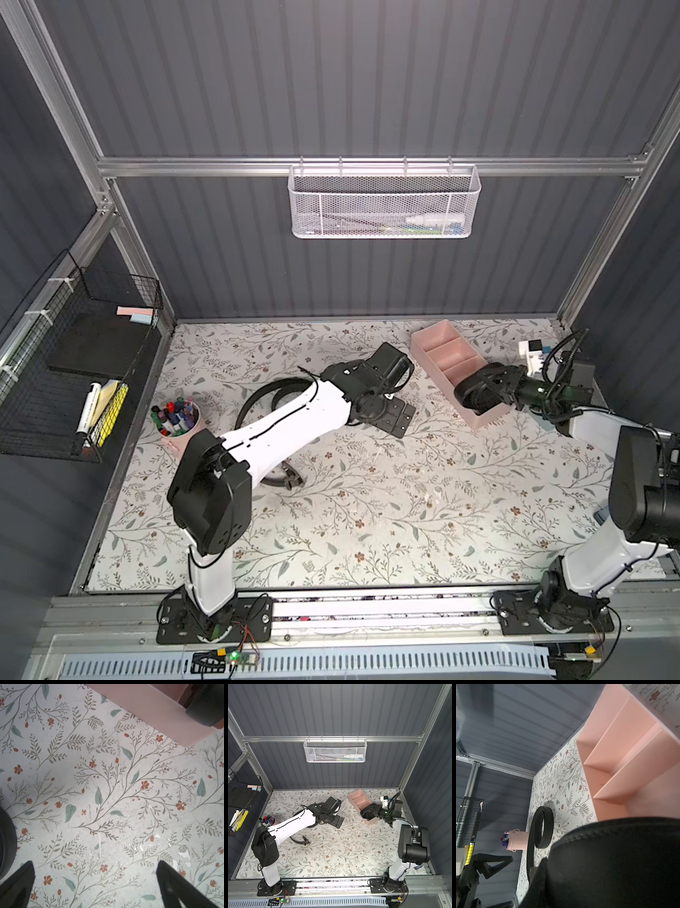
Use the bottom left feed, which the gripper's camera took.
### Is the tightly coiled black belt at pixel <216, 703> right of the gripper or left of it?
right

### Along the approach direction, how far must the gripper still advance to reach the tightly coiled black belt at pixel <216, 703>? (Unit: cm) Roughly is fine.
10

